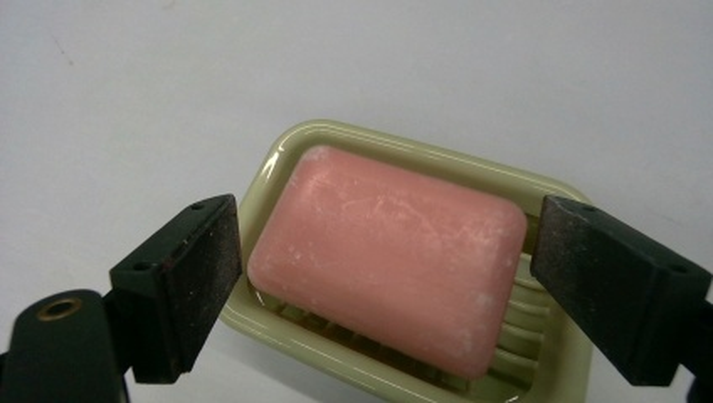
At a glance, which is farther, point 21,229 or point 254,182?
point 21,229

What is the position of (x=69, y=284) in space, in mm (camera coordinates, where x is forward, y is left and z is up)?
(166, 131, -38)

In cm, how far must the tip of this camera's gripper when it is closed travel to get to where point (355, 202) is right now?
1.1

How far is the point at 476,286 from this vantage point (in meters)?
0.102

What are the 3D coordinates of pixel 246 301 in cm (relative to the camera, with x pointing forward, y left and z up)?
(12.2, 3.7, -3.4)

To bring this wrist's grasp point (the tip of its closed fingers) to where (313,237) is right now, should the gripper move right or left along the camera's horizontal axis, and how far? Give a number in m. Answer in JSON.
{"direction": "left", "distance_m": 0.022}

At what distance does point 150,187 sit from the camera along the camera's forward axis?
0.181 metres

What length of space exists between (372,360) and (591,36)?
0.192m

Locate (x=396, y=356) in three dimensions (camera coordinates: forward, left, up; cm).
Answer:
(11.0, -1.2, -4.7)

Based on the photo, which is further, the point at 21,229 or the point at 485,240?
the point at 21,229

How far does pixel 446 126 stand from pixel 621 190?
7.8 cm

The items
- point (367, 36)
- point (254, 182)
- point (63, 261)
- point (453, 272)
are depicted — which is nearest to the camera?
point (453, 272)

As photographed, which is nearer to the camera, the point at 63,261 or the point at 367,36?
the point at 63,261

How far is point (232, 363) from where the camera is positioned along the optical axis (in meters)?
0.143

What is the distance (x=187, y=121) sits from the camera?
0.195 metres

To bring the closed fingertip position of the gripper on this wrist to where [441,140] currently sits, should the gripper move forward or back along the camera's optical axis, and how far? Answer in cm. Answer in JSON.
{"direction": "forward", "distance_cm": 6.0}

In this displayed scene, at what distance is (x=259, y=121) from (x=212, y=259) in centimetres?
12.3

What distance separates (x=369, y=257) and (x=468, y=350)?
0.037 meters

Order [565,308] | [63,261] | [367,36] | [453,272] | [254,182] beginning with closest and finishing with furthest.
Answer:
[565,308], [453,272], [254,182], [63,261], [367,36]

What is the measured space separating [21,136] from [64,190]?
0.174 ft

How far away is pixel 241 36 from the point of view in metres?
0.216

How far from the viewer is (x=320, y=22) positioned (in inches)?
8.37

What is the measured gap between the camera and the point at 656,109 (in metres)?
0.165

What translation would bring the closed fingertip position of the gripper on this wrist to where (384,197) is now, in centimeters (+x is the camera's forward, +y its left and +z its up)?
(0.3, 0.0, 0.8)

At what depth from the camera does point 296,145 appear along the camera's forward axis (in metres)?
0.144

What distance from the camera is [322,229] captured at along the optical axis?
0.113 meters
